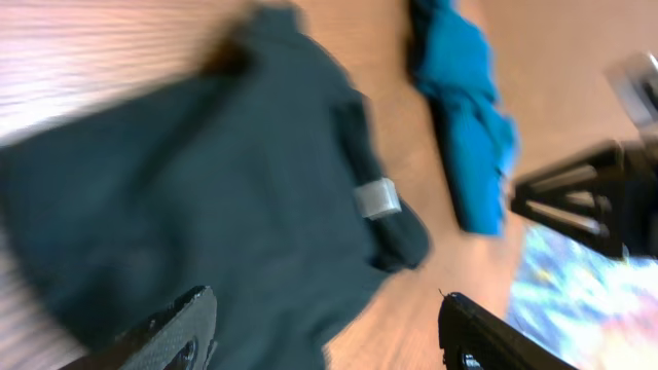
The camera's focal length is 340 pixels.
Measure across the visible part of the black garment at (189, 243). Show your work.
Actual size ≈ 21.9 cm
Opposite edges: (56, 316), (370, 146)
Size in pixels = √((370 - 56)² + (316 - 146)²) = 357 px
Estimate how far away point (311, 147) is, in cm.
23.8
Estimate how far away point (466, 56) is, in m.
0.420
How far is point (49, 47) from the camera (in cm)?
14.8
